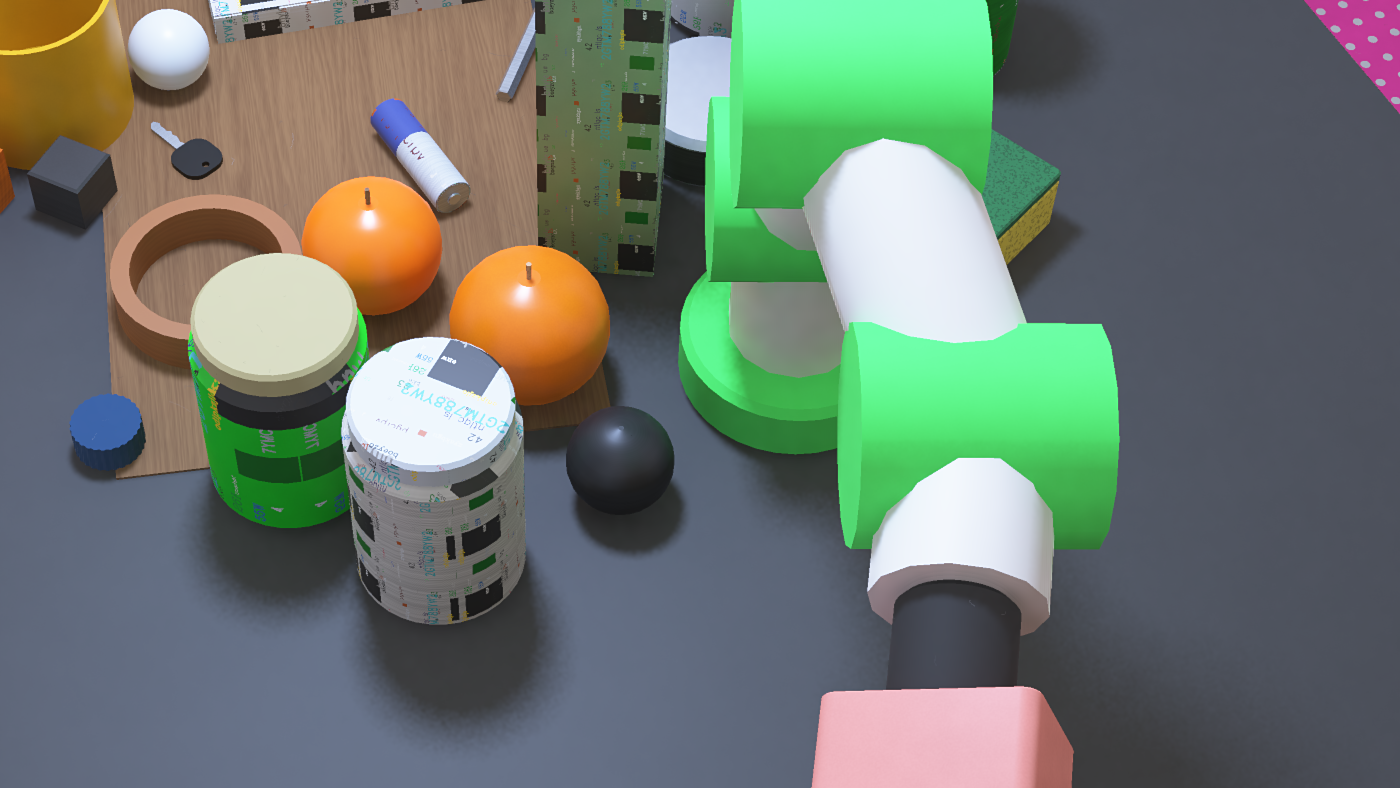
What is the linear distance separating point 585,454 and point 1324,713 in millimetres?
360

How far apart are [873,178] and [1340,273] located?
0.473 m

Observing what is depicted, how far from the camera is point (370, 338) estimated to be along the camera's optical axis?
4.157 feet

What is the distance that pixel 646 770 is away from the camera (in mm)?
1128

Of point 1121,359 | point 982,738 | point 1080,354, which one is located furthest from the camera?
point 1121,359

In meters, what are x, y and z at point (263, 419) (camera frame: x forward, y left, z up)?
(1.121, 0.193, -0.011)

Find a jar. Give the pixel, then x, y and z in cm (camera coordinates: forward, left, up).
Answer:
[435, 480], at (107.7, 11.2, -3.7)

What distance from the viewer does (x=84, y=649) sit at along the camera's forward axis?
1.153 m

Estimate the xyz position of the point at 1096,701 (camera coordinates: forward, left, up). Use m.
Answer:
(1.160, -0.182, -0.141)

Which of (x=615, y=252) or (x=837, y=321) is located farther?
(x=615, y=252)

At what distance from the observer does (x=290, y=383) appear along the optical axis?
3.634ft

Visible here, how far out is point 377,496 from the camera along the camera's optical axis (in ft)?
3.582

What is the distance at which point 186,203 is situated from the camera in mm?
1284

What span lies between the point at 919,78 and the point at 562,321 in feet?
1.023

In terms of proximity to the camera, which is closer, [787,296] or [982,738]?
[982,738]

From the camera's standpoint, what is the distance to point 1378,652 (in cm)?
118.2

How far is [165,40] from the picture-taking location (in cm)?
133.1

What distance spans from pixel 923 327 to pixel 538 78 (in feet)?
1.092

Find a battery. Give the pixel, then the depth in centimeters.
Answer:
(420, 155), 131.5 centimeters
